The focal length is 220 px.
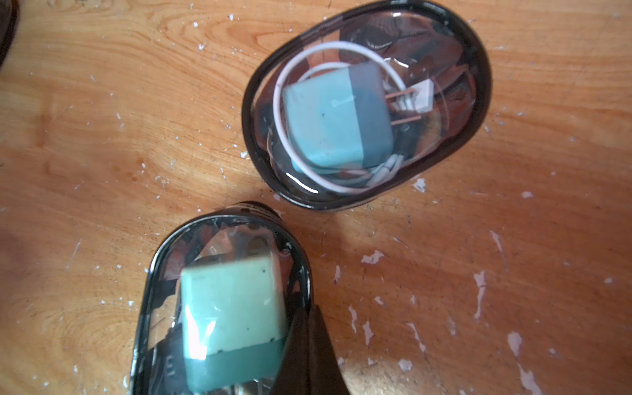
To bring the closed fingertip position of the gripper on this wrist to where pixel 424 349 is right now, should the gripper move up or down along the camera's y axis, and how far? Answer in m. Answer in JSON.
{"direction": "down", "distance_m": 0.022}

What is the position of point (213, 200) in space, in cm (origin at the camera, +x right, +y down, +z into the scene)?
(-5.9, 0.5, 13.7)

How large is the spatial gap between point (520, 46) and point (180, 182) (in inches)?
8.26

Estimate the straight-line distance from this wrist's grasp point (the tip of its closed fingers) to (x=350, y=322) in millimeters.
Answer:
33

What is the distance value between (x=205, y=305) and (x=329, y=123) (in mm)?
87

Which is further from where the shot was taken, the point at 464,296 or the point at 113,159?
the point at 113,159

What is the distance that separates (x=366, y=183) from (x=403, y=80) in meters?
0.048

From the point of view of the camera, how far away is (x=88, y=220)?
0.150m

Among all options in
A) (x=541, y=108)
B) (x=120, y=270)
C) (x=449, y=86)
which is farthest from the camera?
(x=120, y=270)

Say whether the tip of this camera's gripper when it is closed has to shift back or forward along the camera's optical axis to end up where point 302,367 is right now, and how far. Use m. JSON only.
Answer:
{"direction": "back", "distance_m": 0.031}

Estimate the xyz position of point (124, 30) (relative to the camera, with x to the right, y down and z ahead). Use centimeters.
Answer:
(-13.8, -11.3, 16.5)

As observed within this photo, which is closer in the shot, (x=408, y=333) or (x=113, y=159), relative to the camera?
(x=408, y=333)

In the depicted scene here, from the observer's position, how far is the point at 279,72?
0.100 metres

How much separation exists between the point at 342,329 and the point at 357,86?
0.112 m

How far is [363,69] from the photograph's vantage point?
0.097 m

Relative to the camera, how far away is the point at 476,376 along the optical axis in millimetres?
105

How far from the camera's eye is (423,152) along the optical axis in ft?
0.293

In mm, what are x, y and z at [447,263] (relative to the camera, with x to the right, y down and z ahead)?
(71, 34, 112)

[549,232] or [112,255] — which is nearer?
[549,232]

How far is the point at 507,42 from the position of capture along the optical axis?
0.121 m

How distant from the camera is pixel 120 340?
135 millimetres

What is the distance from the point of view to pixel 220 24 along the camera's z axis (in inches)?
5.98

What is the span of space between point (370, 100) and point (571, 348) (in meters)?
0.139

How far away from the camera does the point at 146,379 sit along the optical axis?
3.79 inches

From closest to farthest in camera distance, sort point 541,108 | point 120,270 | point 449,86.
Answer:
1. point 449,86
2. point 541,108
3. point 120,270

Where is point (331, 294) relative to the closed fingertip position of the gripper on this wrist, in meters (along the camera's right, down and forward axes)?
(0.012, 0.001, 0.024)

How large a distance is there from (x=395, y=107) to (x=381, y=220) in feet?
0.177
